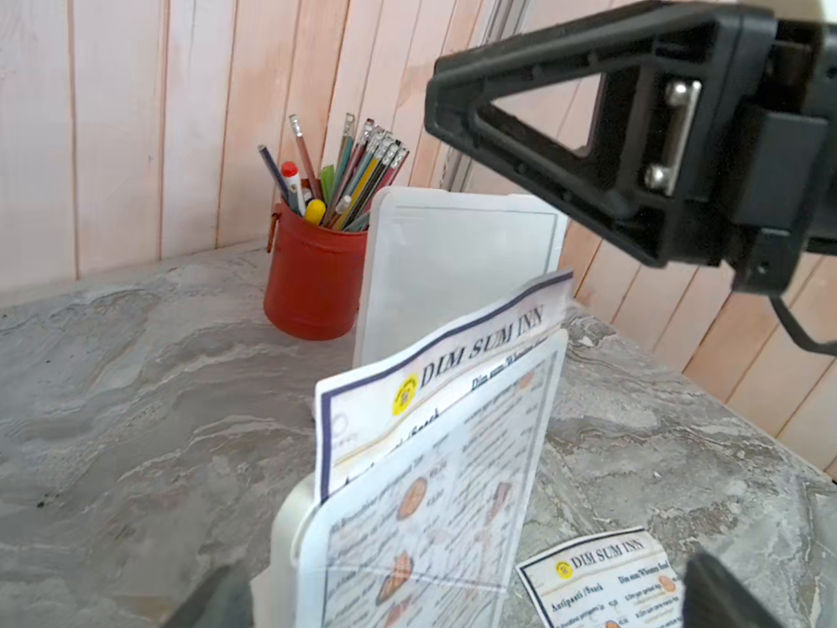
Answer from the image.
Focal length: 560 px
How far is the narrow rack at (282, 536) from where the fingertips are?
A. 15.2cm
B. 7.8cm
B
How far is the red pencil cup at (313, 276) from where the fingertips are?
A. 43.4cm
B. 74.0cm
A
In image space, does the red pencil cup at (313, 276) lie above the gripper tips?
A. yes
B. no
A
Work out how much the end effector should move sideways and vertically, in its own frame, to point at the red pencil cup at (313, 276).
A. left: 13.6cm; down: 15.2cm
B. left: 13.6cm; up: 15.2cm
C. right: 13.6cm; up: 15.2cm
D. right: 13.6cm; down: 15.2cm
A
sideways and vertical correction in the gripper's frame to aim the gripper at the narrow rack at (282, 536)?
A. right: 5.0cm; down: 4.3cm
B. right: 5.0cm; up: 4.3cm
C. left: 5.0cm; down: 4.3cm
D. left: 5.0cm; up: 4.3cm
C
